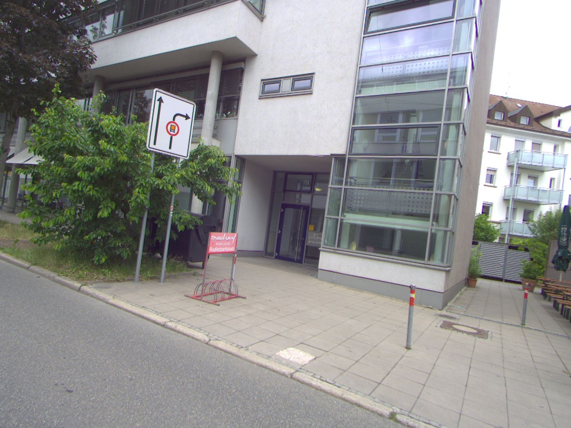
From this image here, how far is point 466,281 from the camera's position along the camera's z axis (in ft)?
50.0

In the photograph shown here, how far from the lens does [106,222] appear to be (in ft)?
23.9

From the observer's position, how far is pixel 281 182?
51.1 ft

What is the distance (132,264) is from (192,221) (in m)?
1.64

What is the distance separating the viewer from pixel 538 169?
1347 inches

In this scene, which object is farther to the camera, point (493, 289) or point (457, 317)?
point (493, 289)

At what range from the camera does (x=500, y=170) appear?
112 feet

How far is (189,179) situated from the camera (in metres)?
7.67

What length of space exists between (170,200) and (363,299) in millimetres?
5073

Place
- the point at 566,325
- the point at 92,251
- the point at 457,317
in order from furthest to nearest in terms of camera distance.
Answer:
the point at 566,325, the point at 457,317, the point at 92,251

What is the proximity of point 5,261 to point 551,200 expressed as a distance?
3886cm

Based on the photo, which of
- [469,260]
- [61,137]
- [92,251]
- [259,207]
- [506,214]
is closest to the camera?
[61,137]

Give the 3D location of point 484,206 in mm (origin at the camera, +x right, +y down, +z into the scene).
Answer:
(21286, -791, 38640)

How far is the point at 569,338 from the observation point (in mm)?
7552

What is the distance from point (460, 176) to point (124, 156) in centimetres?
840

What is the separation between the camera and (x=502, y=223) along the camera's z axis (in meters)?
33.7

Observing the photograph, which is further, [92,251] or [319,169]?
[319,169]

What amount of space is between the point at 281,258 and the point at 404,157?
6582 mm

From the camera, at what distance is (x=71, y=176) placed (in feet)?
22.5

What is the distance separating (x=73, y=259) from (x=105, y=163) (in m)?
2.63

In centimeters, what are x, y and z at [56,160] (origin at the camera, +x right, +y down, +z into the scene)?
(-480, -108, 726)

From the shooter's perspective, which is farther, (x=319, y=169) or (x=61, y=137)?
(x=319, y=169)

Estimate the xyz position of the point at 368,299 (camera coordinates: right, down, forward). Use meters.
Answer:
(2.04, 2.04, 8.73)
